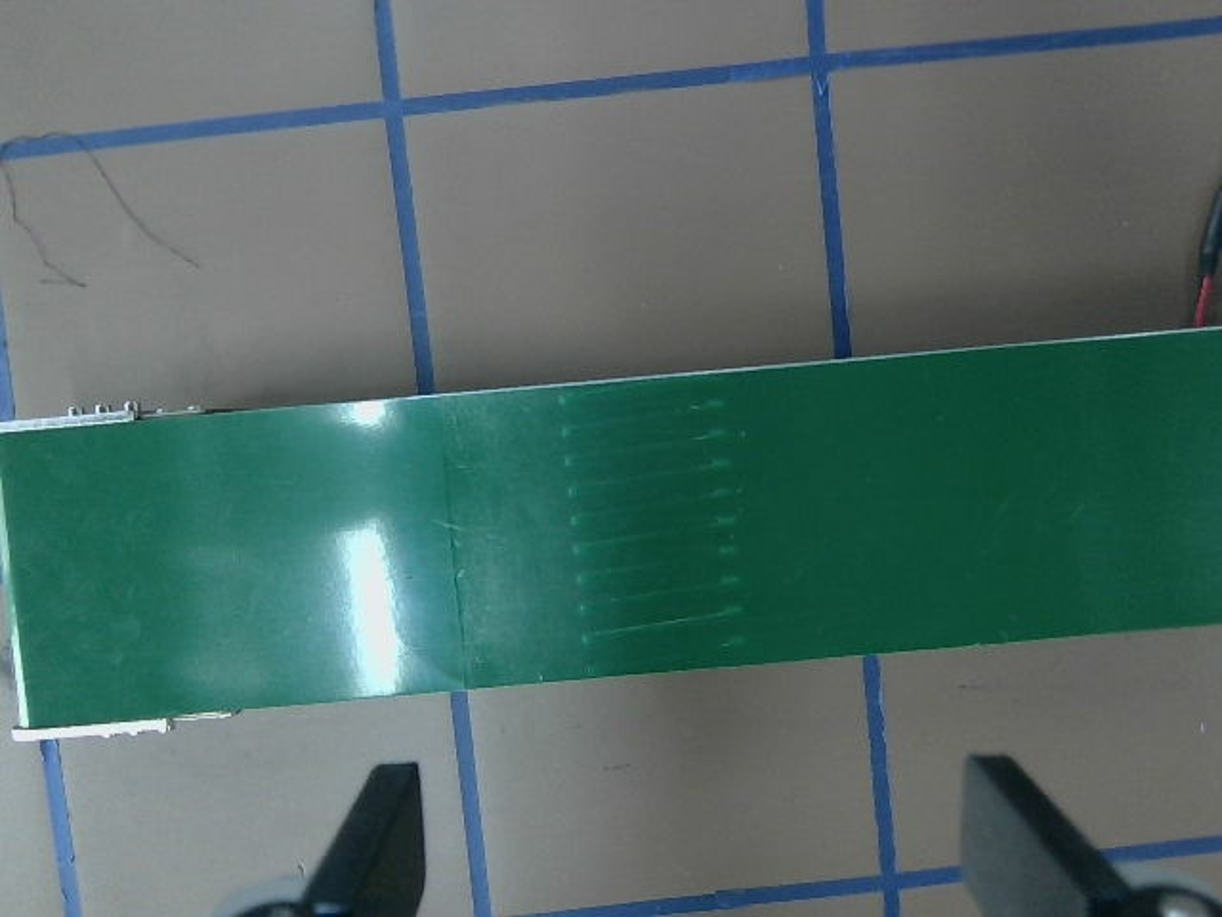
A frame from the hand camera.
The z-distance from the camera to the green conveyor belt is 44 cm.
